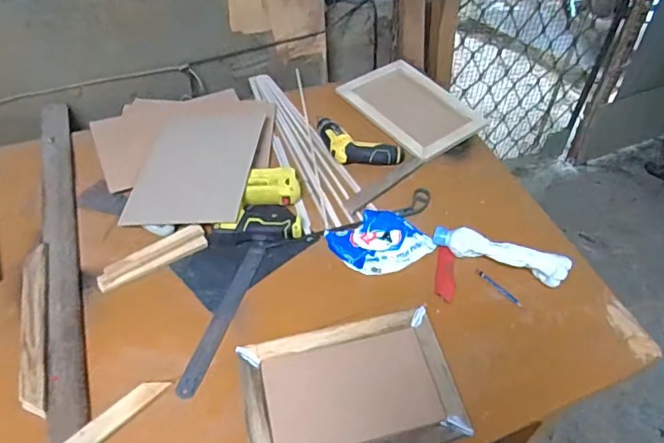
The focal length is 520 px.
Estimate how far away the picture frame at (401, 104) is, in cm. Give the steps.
Edges: (336, 88), (485, 125)
Actual size across the view ≈ 35.0 cm
Apparent size = √((485 - 336)² + (125 - 88)²) = 154 px
Distance from the camera = focal length × actual size / apparent size = 520 × 35.0 / 154 = 118.2 cm
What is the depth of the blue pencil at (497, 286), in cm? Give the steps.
Edges: (477, 271), (521, 306)
Actual size across the view ≈ 9.6 cm
Apparent size = √((521 - 477)² + (306 - 271)²) = 56 px
Distance from the camera = focal length × actual size / apparent size = 520 × 9.6 / 56 = 89.1 cm
